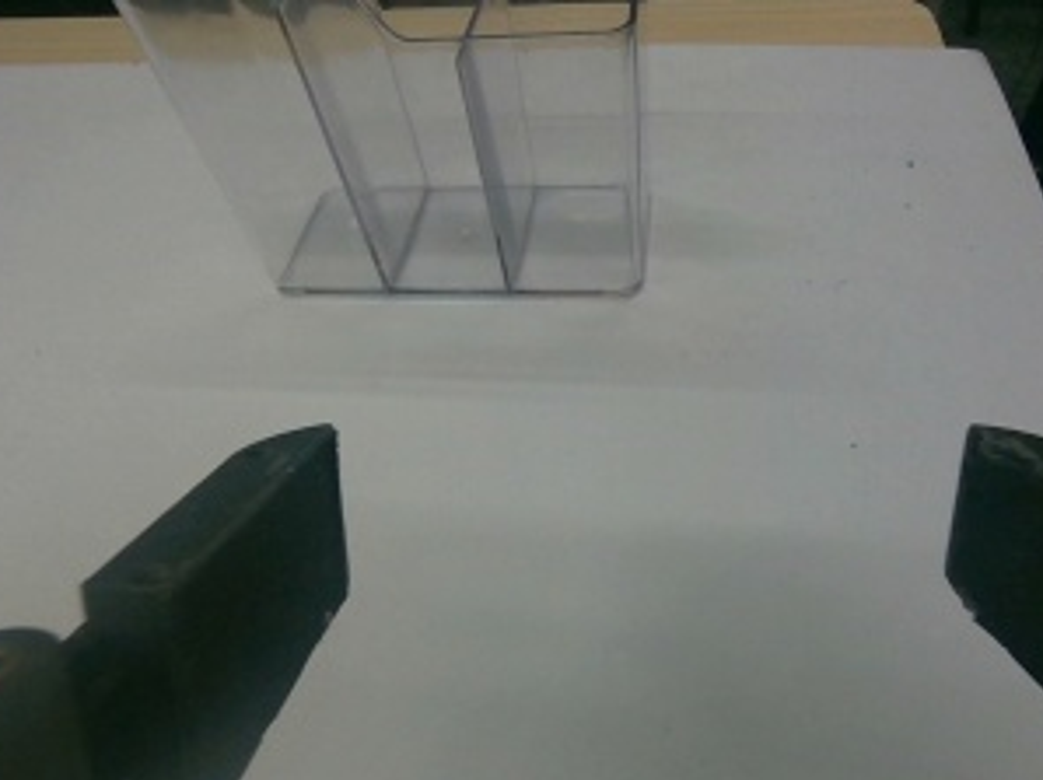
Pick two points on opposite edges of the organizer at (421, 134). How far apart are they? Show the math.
Real size ≈ 12.5 cm
Edges: (201, 146), (642, 146)
Apparent size = 642 - 201 = 441 px
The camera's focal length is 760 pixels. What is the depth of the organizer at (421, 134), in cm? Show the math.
Distance = focal length · real size / apparent size = 760 · 12.5 / 441 = 21.5 cm
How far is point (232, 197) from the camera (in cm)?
23.0
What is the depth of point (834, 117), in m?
0.29
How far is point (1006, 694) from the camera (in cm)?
16.2
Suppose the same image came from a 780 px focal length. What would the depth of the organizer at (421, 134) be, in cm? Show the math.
Distance = focal length · real size / apparent size = 780 · 12.5 / 441 = 22.1 cm
